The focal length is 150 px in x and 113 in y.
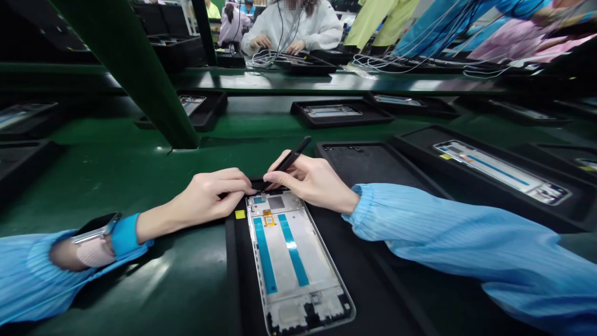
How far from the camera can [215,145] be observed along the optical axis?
0.262m

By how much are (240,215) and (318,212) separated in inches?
3.83

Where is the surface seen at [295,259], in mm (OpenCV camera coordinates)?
(-4, 123, 158)

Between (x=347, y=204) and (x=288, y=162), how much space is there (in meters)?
0.084

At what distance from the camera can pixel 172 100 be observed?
0.578 ft

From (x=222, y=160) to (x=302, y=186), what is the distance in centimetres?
16.3

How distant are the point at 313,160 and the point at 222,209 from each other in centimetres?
11.8

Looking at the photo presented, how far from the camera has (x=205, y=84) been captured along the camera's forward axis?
72.5 cm

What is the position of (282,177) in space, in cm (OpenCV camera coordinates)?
(-1.9, 1.4, 17.0)

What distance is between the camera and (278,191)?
8.27 inches

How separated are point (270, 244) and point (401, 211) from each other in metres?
0.135

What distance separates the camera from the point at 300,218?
0.628 ft

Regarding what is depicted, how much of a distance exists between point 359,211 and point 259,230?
11.0cm

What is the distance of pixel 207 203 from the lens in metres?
0.134

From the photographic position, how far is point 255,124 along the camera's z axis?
0.365 metres

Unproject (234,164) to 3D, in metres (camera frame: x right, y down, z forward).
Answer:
(-0.113, -0.008, 0.248)

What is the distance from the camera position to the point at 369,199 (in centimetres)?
17.6

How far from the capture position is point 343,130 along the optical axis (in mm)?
390
